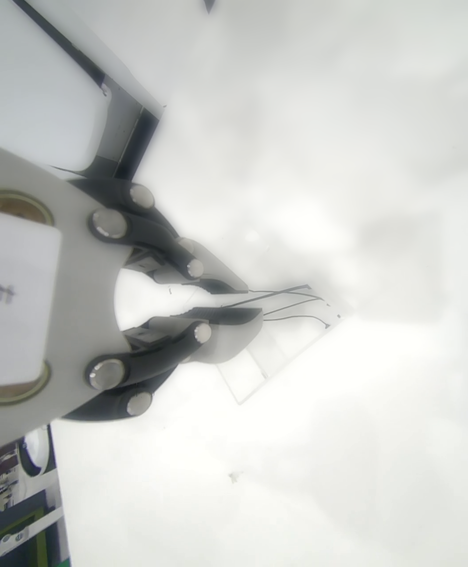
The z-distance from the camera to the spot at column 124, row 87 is 13.9 in.
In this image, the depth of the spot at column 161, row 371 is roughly 2.9 in.
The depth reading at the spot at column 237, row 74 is 7.9 in.
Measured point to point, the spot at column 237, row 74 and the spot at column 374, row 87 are 5.7 in apart.
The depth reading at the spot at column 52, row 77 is 9.9 in.
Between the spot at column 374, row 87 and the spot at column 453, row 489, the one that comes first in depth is the spot at column 453, row 489.
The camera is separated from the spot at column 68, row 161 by 13.0 in.
